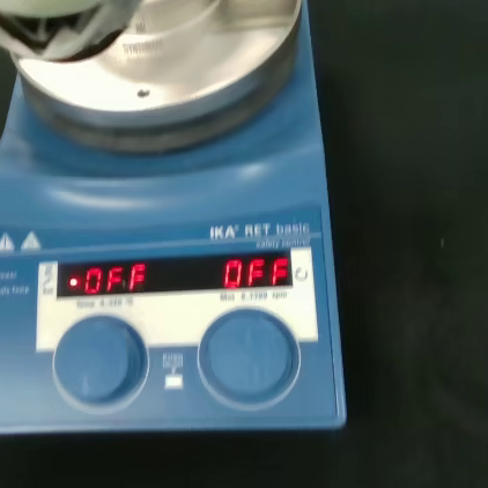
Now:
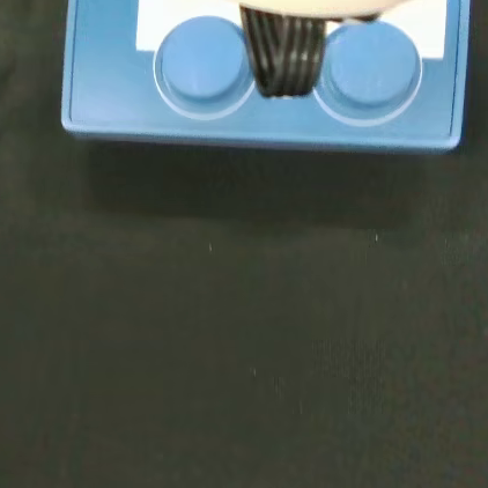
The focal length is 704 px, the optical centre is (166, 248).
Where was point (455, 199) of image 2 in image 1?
[359, 470]
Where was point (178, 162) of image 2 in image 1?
[90, 448]
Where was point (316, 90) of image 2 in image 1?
[204, 379]
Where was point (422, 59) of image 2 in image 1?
[299, 343]
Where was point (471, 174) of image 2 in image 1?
[372, 441]
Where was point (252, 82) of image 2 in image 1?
[144, 375]
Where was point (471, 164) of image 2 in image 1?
[371, 431]
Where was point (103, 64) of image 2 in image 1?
[6, 366]
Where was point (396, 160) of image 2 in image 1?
[299, 430]
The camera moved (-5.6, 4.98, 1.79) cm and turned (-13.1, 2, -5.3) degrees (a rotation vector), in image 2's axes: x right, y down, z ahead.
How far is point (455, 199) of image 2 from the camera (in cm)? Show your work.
Match in image 1: (359, 470)
Lens distortion: small
With the camera's turn undone = (359, 470) rotated by (13.1, -2, 5.3) degrees = (312, 316)
Parallax in x = 312 - 455 = -143 px
Pixels from centre = 312 - 166 = 146 px
Depth = (focal length * move right - pixels from centre * move ahead) / parallax = (704 * (-5.6) - 146 * 1.79) / (-143) = (-3942.4 - 261.34) / (-143) = -4203.74 / (-143) = 29.4 cm
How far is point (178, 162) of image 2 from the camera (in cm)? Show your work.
Match in image 1: (90, 448)
Lens distortion: small
With the camera's turn undone = (90, 448) rotated by (13.1, -2, 5.3) degrees = (58, 274)
Parallax in x = 58 - 178 = -120 px
Pixels from centre = 58 - 166 = -108 px
Depth = (focal length * move right - pixels from centre * move ahead) / parallax = (704 * (-5.6) - (-108) * 1.79) / (-120) = (-3942.4 - (-193.32)) / (-120) = -3749.08 / (-120) = 31.2 cm
